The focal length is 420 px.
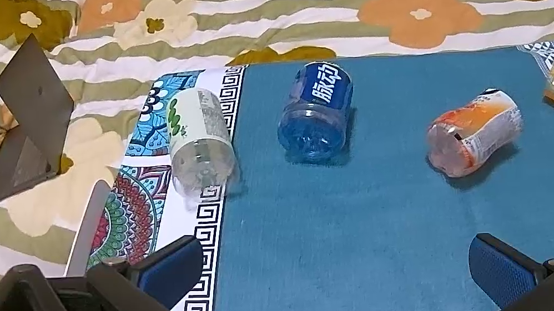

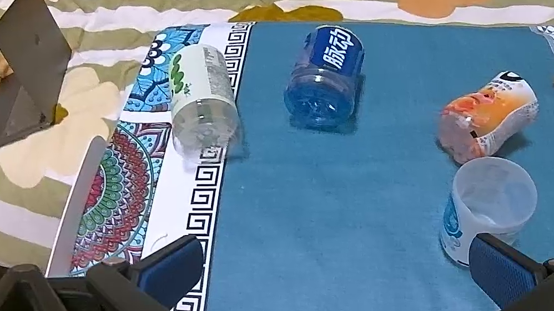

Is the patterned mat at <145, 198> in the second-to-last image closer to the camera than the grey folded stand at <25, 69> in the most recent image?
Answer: Yes.
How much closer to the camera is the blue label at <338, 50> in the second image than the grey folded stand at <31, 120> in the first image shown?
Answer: 23.7 cm.
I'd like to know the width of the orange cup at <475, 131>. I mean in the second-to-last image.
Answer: Approx. 5.3 cm.
